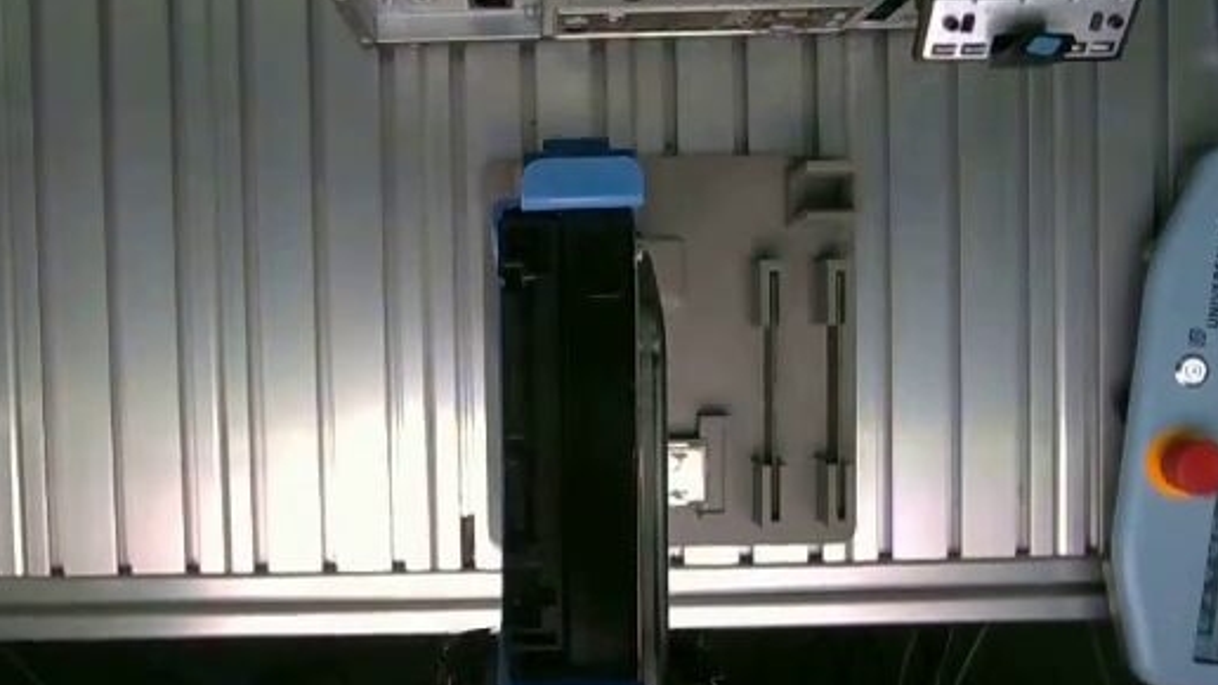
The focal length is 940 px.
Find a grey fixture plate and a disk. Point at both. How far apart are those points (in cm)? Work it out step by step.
Grey fixture plate: pixel (751, 350), depth ≈ 52.0 cm
Disk: pixel (572, 445), depth ≈ 13.1 cm
Offset across the image ≈ 12.0 cm
Depth offset = 52.0 − 13.1 = 38.9 cm
Straight-line distance = √(offset across the image² + depth offset²) = √(12.0² + 38.9²) = 40.7 cm
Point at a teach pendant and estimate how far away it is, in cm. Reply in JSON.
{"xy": [1207, 419], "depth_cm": 49.3}
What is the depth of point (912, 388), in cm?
52.9
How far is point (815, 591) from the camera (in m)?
0.534
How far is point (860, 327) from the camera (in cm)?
52.7
